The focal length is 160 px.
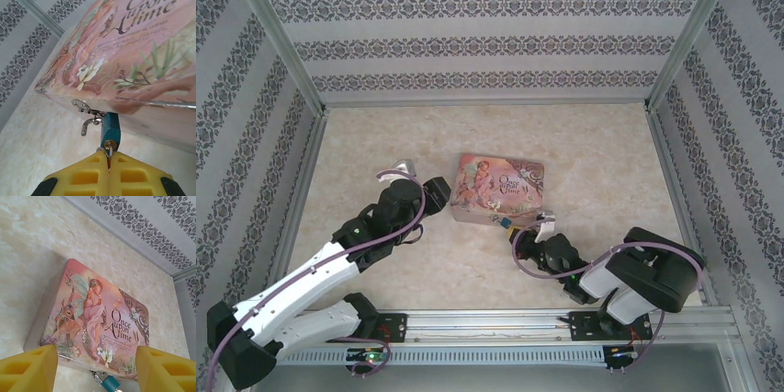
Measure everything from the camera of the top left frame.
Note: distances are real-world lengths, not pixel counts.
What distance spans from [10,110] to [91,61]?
647 mm

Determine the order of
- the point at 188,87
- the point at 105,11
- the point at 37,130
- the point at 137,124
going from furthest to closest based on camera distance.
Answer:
the point at 37,130, the point at 105,11, the point at 137,124, the point at 188,87

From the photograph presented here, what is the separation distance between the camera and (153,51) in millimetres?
90

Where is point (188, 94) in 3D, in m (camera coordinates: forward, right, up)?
(0.060, 0.035, 0.001)

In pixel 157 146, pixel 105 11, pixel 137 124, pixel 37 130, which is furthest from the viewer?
pixel 37 130

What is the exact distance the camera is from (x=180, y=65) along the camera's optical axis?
0.232 feet

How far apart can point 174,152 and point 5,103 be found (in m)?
0.695

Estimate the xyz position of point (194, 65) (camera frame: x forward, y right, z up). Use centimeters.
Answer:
(6.5, 4.1, 1.4)

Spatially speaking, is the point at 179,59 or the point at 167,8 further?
the point at 167,8

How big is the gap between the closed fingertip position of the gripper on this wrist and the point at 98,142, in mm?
115

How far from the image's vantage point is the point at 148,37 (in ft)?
0.333

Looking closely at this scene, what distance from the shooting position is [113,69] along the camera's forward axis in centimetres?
11.0

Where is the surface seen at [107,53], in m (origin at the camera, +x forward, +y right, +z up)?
(0.130, 0.008, 0.036)

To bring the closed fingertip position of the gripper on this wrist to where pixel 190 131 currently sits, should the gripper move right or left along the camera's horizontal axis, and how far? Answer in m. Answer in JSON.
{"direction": "right", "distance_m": 0.042}

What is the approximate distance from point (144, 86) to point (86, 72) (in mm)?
67

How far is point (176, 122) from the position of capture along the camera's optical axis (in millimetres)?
77

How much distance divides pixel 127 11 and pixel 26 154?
32.4cm

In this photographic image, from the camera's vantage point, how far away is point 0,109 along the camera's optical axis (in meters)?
0.657

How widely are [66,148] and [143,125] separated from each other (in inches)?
6.75

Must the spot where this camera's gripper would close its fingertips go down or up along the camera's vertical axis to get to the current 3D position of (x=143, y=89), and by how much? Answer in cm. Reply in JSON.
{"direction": "up", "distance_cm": 4.1}

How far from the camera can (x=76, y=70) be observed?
0.156 m

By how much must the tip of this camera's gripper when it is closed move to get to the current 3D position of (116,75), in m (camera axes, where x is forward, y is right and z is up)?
(0.010, 0.006, 0.051)

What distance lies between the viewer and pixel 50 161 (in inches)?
10.21

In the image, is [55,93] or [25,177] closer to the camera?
[55,93]

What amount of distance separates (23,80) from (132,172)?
29.25 inches

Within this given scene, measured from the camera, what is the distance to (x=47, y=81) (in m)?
0.201

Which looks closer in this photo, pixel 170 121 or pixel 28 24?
pixel 170 121
